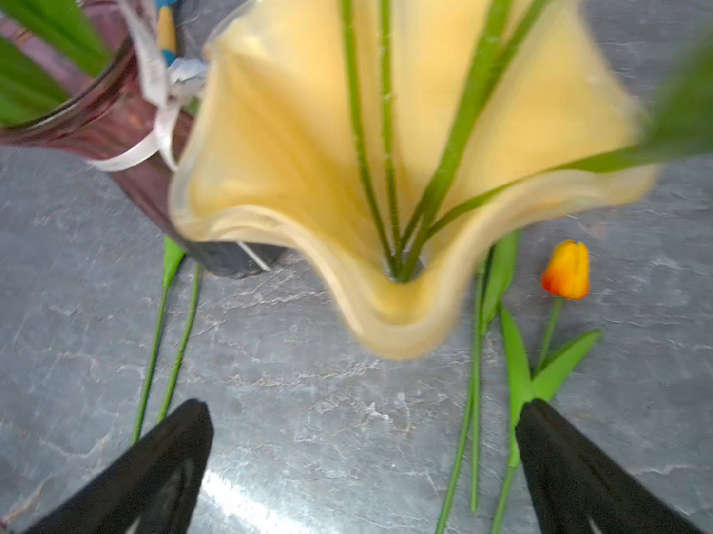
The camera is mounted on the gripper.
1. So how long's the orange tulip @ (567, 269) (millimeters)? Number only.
43
